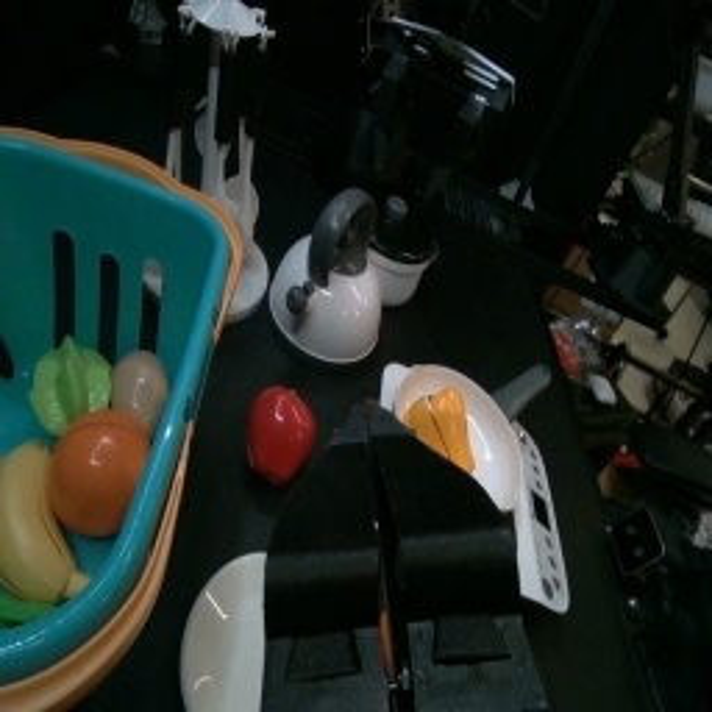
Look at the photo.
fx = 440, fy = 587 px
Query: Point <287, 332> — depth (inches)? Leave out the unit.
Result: 17.7
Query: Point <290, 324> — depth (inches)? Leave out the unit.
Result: 17.6
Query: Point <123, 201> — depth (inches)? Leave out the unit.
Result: 12.6
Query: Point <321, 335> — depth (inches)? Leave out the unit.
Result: 17.6
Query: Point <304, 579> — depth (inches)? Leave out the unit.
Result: 2.8
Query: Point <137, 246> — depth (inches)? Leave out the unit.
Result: 13.2
